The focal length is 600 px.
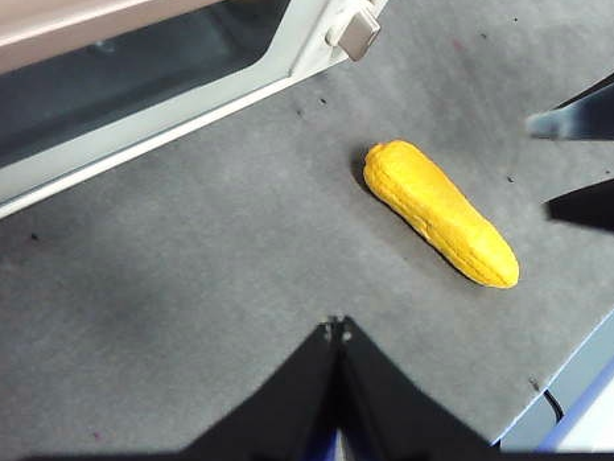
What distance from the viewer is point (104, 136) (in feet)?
1.021

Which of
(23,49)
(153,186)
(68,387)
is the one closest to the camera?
(23,49)

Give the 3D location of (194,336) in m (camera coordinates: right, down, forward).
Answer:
(-0.063, 0.060, 0.343)

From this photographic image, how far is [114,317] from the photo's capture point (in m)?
0.334

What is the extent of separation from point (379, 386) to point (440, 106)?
41.7 cm

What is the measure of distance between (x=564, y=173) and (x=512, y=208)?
7.3cm

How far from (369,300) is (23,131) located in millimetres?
223

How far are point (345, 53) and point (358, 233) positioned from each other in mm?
127

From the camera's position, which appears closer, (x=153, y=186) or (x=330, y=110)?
(x=153, y=186)

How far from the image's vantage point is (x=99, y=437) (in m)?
0.309

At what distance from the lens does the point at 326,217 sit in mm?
404

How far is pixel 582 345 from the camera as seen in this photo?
0.434 meters

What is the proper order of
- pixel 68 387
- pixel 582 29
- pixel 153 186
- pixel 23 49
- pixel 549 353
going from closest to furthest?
pixel 23 49, pixel 68 387, pixel 153 186, pixel 549 353, pixel 582 29

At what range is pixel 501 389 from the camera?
39.6 cm

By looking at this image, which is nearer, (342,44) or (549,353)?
(342,44)

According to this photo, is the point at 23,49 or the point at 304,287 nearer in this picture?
the point at 23,49

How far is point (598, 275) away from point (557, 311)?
0.190ft

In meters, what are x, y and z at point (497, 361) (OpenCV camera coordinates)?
(0.129, 0.089, 0.403)

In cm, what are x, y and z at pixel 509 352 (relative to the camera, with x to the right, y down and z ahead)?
(13.9, 8.4, 40.9)

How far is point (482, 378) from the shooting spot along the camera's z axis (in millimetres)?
394

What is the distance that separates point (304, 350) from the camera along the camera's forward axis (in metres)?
0.112

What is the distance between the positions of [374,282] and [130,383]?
6.39 inches

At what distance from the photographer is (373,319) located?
385 millimetres
